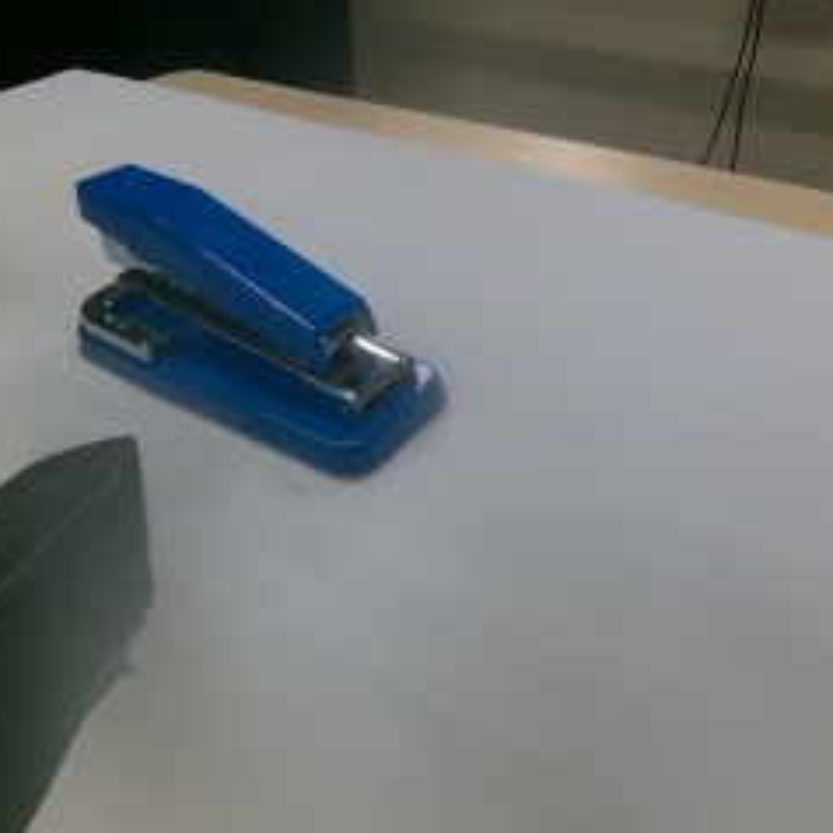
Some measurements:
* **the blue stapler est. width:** 0.057 meters
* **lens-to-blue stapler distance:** 0.239 meters
